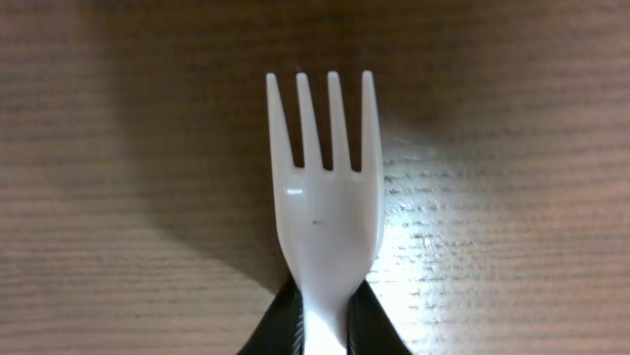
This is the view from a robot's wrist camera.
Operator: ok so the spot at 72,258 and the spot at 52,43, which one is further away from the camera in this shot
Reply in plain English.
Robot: Ranking the spot at 72,258 and the spot at 52,43 by depth, the farther comes out as the spot at 72,258.
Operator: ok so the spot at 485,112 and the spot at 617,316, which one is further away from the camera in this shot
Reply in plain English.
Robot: Ranking the spot at 485,112 and the spot at 617,316 by depth, the farther comes out as the spot at 617,316.
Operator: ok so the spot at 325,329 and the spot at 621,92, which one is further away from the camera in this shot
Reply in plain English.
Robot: Ranking the spot at 325,329 and the spot at 621,92 by depth, the farther comes out as the spot at 325,329.
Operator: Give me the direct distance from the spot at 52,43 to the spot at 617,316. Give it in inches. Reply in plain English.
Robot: distance from the spot at 52,43 to the spot at 617,316 is roughly 6.5in
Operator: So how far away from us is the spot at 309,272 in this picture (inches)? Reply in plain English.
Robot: The spot at 309,272 appears at a camera distance of 3.3in.
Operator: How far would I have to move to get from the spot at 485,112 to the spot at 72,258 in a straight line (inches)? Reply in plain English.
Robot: The distance separating the spot at 485,112 and the spot at 72,258 is roughly 4.3in.
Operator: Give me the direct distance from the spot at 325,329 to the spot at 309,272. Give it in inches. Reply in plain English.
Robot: The distance from the spot at 325,329 to the spot at 309,272 is 0.7in.
